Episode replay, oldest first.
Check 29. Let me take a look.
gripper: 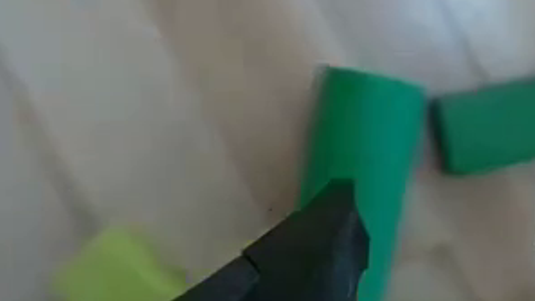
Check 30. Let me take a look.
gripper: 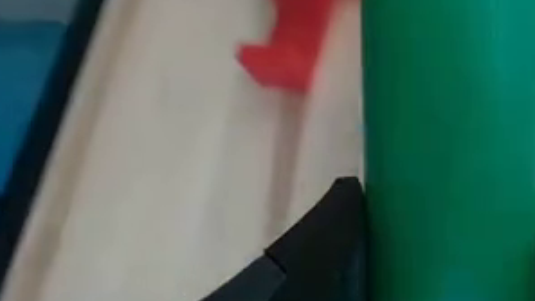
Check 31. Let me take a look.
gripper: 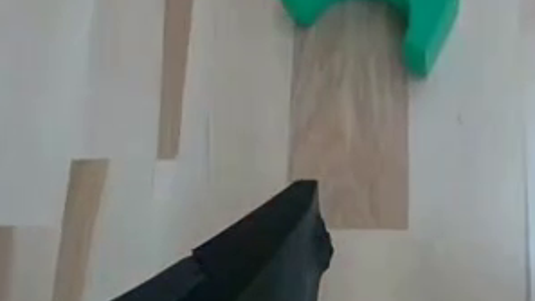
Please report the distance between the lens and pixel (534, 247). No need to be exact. approx. 8 in
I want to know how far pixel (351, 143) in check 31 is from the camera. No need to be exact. approx. 9 in
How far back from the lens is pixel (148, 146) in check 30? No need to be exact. approx. 13 in
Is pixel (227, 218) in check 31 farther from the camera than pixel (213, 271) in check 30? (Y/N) N
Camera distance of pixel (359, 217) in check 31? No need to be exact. approx. 9 in
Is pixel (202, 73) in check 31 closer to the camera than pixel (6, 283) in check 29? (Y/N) N
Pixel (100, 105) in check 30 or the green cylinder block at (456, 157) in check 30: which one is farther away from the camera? pixel (100, 105) in check 30
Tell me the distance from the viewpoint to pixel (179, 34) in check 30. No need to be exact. approx. 14 in
